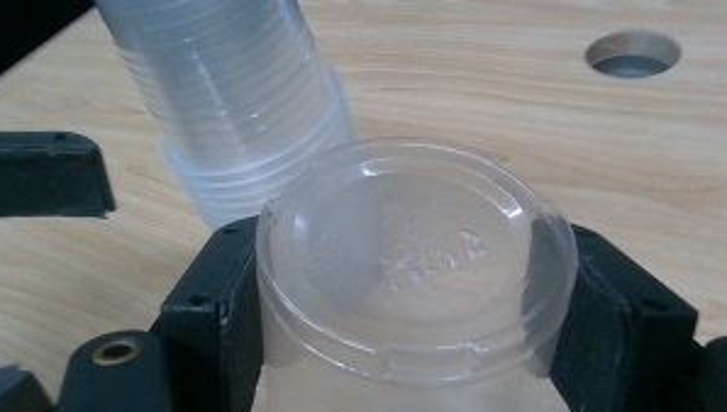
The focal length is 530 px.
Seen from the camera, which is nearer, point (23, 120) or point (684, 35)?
point (684, 35)

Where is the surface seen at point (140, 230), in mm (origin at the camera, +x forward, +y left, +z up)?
(308, 131, -15)

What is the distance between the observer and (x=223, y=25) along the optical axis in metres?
0.15

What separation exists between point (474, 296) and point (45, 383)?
0.24 m

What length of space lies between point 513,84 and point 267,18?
0.20m

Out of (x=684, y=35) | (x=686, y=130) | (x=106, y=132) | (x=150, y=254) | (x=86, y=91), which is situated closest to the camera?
(x=686, y=130)

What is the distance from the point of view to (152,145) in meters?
0.37

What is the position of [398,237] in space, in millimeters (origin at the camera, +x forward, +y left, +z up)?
(89, -6, -5)

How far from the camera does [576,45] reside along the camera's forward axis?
33.6cm

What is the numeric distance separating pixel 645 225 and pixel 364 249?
19.0cm

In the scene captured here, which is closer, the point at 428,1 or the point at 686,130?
the point at 686,130

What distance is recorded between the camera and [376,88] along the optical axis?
0.35 m

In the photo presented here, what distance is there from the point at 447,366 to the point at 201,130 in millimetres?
123

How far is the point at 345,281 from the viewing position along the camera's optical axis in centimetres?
8.3

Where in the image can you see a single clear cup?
(418, 262)

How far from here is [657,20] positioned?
0.34 metres

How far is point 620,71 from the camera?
0.33 metres

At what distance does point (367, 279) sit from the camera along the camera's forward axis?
8.4 cm
